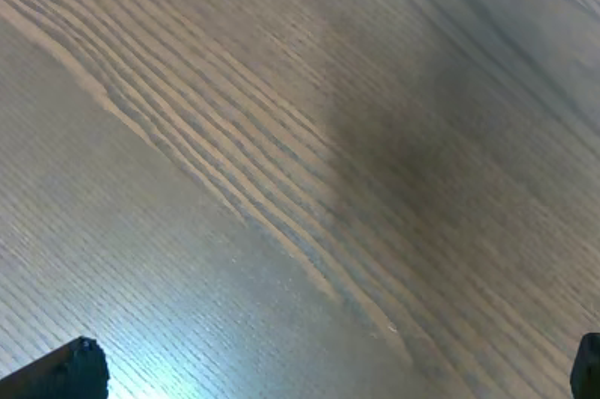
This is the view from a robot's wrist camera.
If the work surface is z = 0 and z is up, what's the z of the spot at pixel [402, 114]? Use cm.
0.0 centimetres
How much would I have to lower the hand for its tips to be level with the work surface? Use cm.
21.8 centimetres
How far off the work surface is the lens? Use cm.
31.7 centimetres
